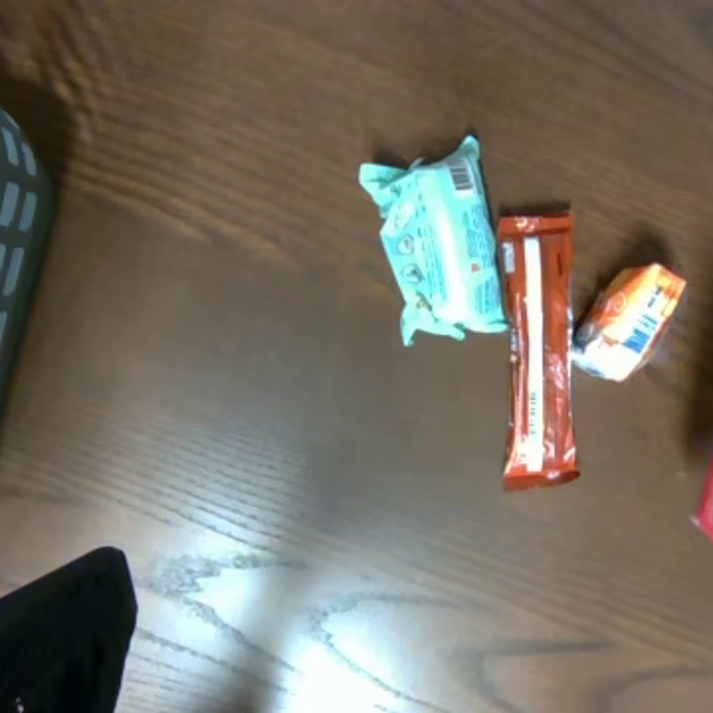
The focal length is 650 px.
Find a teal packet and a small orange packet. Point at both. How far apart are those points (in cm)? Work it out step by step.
Teal packet: pixel (430, 197), depth ≈ 38.5 cm
Small orange packet: pixel (537, 236), depth ≈ 41.2 cm
Offset across the image ≈ 7.1 cm
Depth offset = 41.2 - 38.5 = 2.7 cm
Distance = √(offset across the image² + depth offset²) = √(7.1² + 2.7²) = 7.6 cm
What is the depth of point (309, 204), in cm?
41.6
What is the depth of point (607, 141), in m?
0.43
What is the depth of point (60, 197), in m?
0.40
